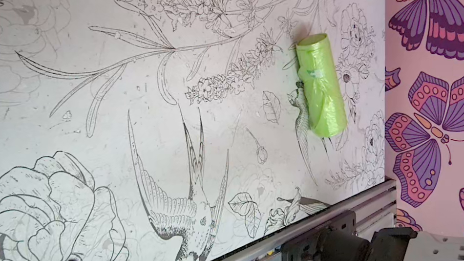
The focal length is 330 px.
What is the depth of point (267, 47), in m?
0.426
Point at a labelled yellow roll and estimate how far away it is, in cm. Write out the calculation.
Pixel: (314, 53)
Endpoints: (309, 36), (332, 136)
Size in pixels = sqrt((332 - 309)**2 + (136 - 36)**2) = 103 px
Physical size ~ 14.0 cm
Distance from the camera = focal length * physical size / size in pixels = 330 * 14.0 / 103 = 44.9 cm
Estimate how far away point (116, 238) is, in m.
0.284
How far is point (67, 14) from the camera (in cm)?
25.6
